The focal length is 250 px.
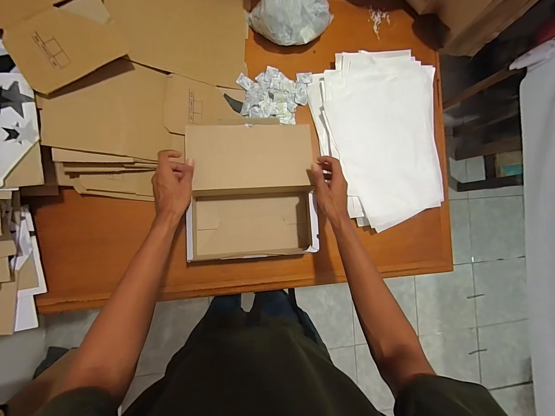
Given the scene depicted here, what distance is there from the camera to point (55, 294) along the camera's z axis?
1.960 ft

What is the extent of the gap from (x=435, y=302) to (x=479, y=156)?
3.006 ft

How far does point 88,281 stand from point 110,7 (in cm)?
61.4

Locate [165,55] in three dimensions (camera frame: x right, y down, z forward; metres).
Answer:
(-0.256, -0.351, 0.580)

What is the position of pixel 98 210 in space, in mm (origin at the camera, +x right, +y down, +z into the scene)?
(-448, 7, 631)

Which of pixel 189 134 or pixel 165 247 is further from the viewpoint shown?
pixel 189 134

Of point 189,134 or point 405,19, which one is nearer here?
point 189,134

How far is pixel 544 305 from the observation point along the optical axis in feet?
2.586

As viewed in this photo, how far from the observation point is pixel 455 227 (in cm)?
163.6

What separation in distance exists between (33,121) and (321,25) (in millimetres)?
649

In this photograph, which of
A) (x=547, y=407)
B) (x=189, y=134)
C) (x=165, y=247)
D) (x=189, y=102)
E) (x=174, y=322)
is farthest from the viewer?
(x=174, y=322)

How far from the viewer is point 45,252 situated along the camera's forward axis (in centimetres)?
59.2

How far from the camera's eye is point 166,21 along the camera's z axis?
58.6 centimetres

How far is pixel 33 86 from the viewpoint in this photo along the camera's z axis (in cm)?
46.7

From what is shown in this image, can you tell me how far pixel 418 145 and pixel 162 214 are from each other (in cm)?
65.9

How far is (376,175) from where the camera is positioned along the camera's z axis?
2.218 feet

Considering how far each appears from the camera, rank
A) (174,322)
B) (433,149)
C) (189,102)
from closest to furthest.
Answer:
(189,102) < (433,149) < (174,322)

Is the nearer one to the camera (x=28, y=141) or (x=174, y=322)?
(x=28, y=141)

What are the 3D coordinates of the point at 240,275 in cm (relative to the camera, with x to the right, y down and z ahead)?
(-9.4, 17.1, 64.4)

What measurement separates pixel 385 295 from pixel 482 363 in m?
1.886

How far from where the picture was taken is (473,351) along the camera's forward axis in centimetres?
160.2

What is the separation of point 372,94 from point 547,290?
0.814 m

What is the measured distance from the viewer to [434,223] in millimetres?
709
